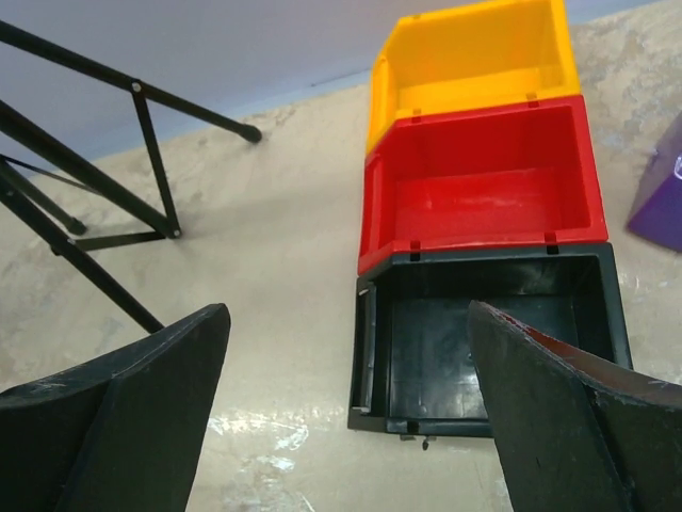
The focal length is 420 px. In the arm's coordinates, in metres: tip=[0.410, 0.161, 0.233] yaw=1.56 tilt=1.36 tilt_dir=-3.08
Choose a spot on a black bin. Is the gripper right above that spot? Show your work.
Black bin: at (416, 383)
Where the gripper would land: (431, 402)
Offset right in the picture: about -0.011 m
Offset up in the picture: about 0.015 m
Picture right, in the arm's axes = (cos(yaw), sin(yaw)) = (cos(1.56), sin(1.56)) = (0.011, 1.000)
Picture up, in the arm's axes = (-sin(yaw), cos(yaw)) = (-1.000, 0.011)
Move = offset right * picture right + offset up * picture up = -0.011 * (0.011, 1.000) + 0.015 * (-1.000, 0.011) = (-0.015, -0.011) m
Target = tip + move = (0.410, 0.161) + (-0.015, -0.011) = (0.395, 0.150) m
Distance to move = sqrt((-0.015)^2 + (-0.011)^2) = 0.019 m
Lined up (within 0.02 m)? 0.019 < 0.02, so yes
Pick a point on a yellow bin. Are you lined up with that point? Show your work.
Yellow bin: at (498, 52)
Where the gripper would land: (431, 402)
Offset right in the picture: about 0.100 m
Offset up in the picture: about 0.318 m
Picture right, in the arm's axes = (cos(yaw), sin(yaw)) = (cos(1.56), sin(1.56)) = (0.011, 1.000)
Picture up, in the arm's axes = (-sin(yaw), cos(yaw)) = (-1.000, 0.011)
Move = offset right * picture right + offset up * picture up = 0.100 * (0.011, 1.000) + 0.318 * (-1.000, 0.011) = (-0.317, 0.103) m
Target = tip + move = (0.410, 0.161) + (-0.317, 0.103) = (0.093, 0.264) m
Distance to move = sqrt((-0.317)^2 + 0.103^2) = 0.333 m
Lined up (within 0.02 m)? 0.333 >= 0.02, so no
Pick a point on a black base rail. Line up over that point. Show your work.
Black base rail: at (19, 128)
Where the gripper would land: (431, 402)
Offset right in the picture: about -0.256 m
Offset up in the picture: about 0.173 m
Picture right, in the arm's axes = (cos(yaw), sin(yaw)) = (cos(1.56), sin(1.56)) = (0.011, 1.000)
Picture up, in the arm's axes = (-sin(yaw), cos(yaw)) = (-1.000, 0.011)
Move = offset right * picture right + offset up * picture up = -0.256 * (0.011, 1.000) + 0.173 * (-1.000, 0.011) = (-0.176, -0.254) m
Target = tip + move = (0.410, 0.161) + (-0.176, -0.254) = (0.234, -0.093) m
Distance to move = sqrt((-0.176)^2 + (-0.254)^2) = 0.309 m
Lined up to begin with (within 0.02 m)? 0.309 >= 0.02, so no
